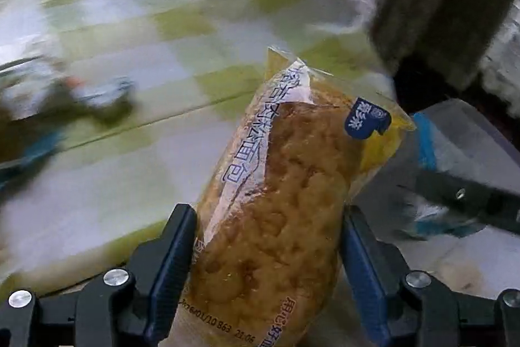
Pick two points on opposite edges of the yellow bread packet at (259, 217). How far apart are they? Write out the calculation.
Actual span ≈ 5.1 cm
Opposite edges: (202, 194), (337, 249)
Span in pixels = √((337 - 202)² + (249 - 194)²) = 146 px
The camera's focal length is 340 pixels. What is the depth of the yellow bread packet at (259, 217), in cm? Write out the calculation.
Depth = focal length × actual span / span in pixels = 340 × 5.1 / 146 = 11.9 cm
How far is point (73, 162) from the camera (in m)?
0.197
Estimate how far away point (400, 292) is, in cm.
7.3
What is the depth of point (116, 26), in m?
0.307
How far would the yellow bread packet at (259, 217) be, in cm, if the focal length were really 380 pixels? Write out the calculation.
Depth = focal length × actual span / span in pixels = 380 × 5.1 / 146 = 13.3 cm
